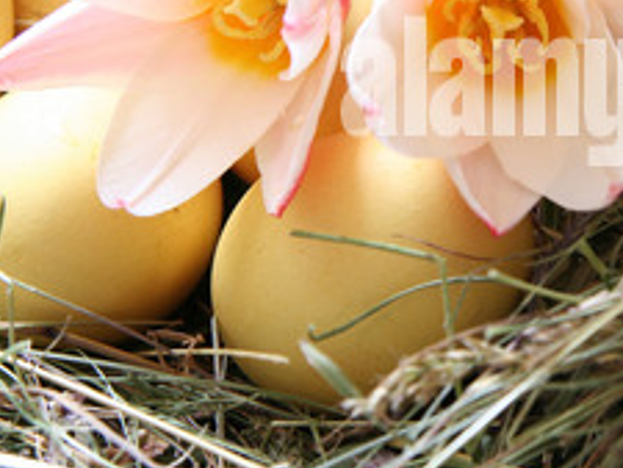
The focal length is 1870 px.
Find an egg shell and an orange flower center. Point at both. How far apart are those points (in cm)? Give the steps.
Egg shell: at (358, 272), depth: about 25.8 cm
Orange flower center: at (242, 1), depth: about 26.2 cm
Offset in the image plane: about 4.1 cm
Depth offset = 26.2 - 25.8 = 0.4 cm
Distance = sqrt(offset in the image plane^2 + depth offset^2) = sqrt(4.1^2 + 0.4^2) = 4.1 cm
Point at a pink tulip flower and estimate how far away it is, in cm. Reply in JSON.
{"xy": [184, 31], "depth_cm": 26.5}
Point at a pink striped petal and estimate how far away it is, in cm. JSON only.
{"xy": [300, 120], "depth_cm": 25.8}
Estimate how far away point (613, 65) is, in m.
0.248
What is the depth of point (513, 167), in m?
0.250
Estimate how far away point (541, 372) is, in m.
0.229
